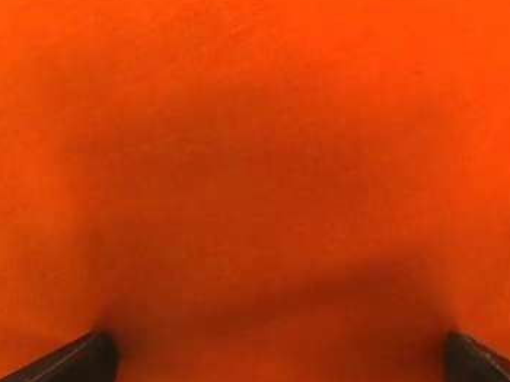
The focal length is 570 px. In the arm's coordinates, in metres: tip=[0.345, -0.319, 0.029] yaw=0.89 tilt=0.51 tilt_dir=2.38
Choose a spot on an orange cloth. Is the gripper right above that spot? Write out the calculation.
Orange cloth: pixel (277, 140)
Where the gripper would land: (276, 338)
Gap right in the picture ≈ 0.000 m
Gap up in the picture ≈ 0.052 m
Picture right, in the arm's axes = (cos(yaw), sin(yaw)) = (cos(0.89), sin(0.89)) = (0.629, 0.777)
Picture up, in the arm's axes = (-sin(yaw), cos(yaw)) = (-0.777, 0.629)
Move = gap right * picture right + gap up * picture up = 0.000 * (0.629, 0.777) + 0.052 * (-0.777, 0.629) = (-0.040, 0.033) m
Goal = tip + move = (0.345, -0.319) + (-0.040, 0.033) = (0.305, -0.286) m
Distance to move = sqrt((-0.040)^2 + 0.033^2) = 0.052 m
Lined up (within 0.02 m)? 0.052 >= 0.02, so no
